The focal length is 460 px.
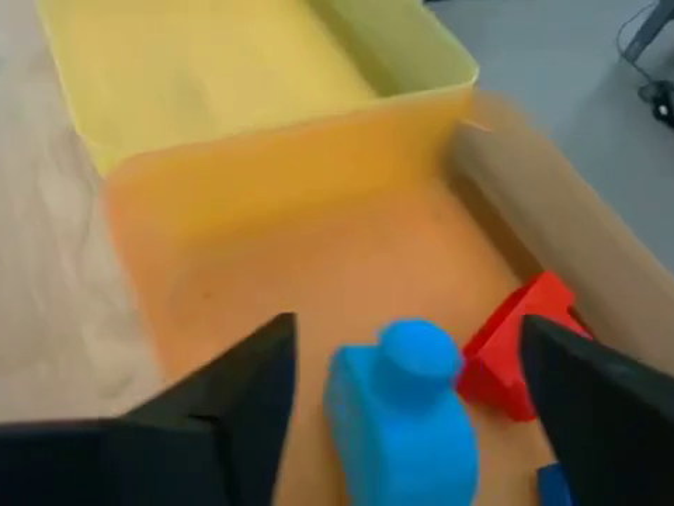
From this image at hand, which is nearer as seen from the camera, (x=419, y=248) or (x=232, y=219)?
(x=232, y=219)

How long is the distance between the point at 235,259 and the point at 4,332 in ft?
0.308

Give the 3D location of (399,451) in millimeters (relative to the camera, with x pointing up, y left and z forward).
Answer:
(-64, -20, 145)

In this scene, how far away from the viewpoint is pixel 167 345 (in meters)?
0.196

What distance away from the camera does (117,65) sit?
27.9 centimetres

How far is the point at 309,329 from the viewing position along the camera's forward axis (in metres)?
0.213

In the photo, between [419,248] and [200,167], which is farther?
[419,248]

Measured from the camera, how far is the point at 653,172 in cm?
159.9

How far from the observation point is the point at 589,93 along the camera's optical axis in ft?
5.957

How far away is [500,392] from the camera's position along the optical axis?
184 millimetres

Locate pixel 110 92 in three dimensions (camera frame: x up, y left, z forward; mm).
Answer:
(92, 129, 267)

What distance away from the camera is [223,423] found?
2.53 inches

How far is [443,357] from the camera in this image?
0.140 m

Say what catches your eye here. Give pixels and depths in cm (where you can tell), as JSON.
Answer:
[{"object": "red brick", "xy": [516, 345]}, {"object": "light blue brick", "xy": [402, 401], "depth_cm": 14.9}]

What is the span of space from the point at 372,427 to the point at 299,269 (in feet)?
0.318

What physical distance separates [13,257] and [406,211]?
18.7cm

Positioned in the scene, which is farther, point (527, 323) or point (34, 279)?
point (34, 279)
